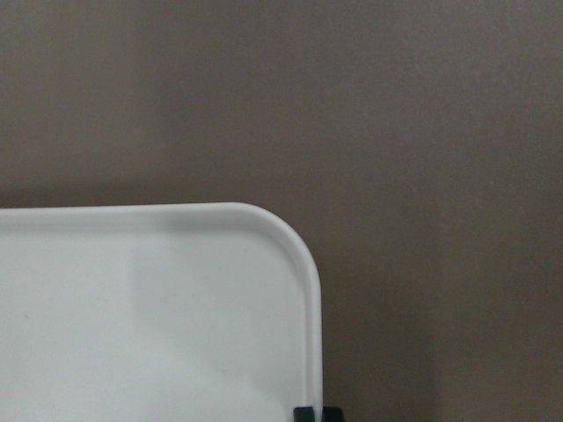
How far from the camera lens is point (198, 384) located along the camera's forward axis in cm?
17.7

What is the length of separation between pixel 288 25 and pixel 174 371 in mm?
164

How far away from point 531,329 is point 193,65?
18.9 centimetres

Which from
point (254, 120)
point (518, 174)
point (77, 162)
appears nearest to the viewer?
point (518, 174)

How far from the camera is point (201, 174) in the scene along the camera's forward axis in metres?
0.195

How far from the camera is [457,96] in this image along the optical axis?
0.171 m

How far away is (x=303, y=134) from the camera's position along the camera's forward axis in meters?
0.184

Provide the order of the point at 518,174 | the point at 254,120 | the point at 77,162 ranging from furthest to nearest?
the point at 77,162
the point at 254,120
the point at 518,174

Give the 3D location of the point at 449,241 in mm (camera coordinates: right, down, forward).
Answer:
(71, 13, 173)

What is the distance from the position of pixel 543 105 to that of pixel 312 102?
9.4 centimetres

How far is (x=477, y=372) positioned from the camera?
171 millimetres

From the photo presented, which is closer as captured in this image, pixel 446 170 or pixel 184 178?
pixel 446 170

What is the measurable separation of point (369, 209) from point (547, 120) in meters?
0.079

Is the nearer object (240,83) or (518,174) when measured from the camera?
(518,174)

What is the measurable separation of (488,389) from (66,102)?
0.241 m

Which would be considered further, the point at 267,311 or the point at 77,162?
the point at 77,162

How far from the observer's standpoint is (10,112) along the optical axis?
0.217m

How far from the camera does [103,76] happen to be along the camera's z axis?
0.673ft

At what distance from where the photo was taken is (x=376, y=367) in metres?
0.180

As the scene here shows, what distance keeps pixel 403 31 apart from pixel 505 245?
100 mm

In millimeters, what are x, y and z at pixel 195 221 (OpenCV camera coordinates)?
(-40, 6, 186)

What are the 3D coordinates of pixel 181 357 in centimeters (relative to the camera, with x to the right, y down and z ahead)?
(-4.5, 6.5, 18.0)

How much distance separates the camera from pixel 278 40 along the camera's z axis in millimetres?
186
